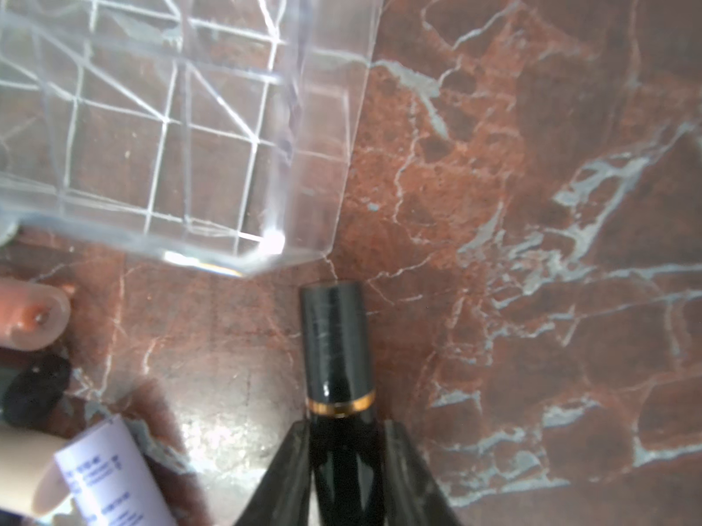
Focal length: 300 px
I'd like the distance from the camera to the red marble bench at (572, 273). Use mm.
96 millimeters
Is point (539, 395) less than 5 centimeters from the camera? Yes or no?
no
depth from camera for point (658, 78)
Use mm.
93 millimeters
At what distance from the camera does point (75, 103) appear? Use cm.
9.1 centimeters
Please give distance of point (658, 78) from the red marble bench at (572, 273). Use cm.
6.1 centimeters
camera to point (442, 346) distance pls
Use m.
0.097 meters
